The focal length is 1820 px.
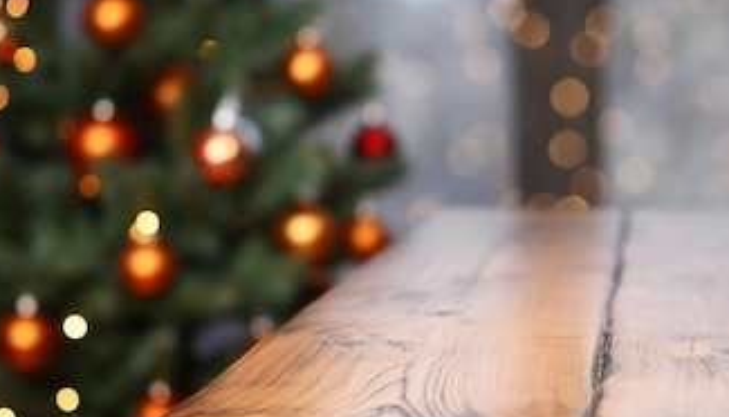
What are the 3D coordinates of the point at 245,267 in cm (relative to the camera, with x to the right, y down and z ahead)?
(-19, 10, 293)

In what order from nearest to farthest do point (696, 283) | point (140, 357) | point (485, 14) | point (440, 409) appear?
point (440, 409), point (696, 283), point (140, 357), point (485, 14)

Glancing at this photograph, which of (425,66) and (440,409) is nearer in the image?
(440,409)

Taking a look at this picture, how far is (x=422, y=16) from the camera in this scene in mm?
3581

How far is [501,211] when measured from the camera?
266 centimetres

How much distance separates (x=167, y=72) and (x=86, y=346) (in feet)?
1.54

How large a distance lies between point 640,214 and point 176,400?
2.88ft

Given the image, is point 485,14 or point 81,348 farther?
point 485,14

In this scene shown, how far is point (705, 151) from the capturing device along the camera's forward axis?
361cm

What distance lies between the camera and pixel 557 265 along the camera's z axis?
192cm

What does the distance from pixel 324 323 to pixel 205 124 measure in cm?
155

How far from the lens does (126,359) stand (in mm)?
2976

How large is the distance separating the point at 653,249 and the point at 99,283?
116 centimetres

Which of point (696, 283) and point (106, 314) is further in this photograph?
point (106, 314)

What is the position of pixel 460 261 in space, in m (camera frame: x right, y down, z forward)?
(0.11, 0.06, 1.99)

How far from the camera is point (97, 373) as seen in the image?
300 centimetres

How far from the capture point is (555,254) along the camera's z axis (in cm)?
204

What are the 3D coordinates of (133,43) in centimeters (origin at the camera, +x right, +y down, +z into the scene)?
(-38, -27, 301)

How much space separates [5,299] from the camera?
298cm

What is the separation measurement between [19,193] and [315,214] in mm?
483

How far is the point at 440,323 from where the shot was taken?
1.51 m

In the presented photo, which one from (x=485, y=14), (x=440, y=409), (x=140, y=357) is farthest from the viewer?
(x=485, y=14)

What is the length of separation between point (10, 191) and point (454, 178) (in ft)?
3.19
